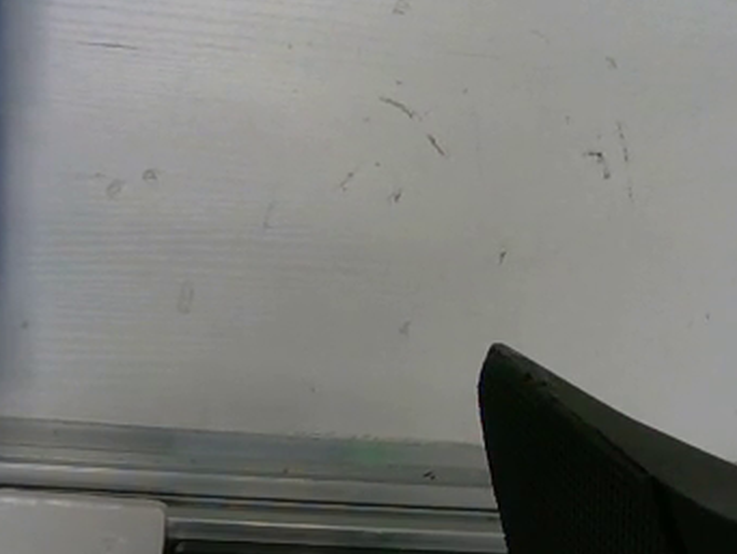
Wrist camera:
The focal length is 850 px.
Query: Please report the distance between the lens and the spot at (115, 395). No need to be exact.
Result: 34 cm.
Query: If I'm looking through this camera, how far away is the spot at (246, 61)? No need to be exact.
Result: 32 cm.
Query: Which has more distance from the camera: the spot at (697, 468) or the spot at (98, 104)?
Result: The spot at (98, 104).
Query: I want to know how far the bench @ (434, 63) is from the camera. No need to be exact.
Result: 34 cm.
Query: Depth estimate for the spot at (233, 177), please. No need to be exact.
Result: 33 cm.
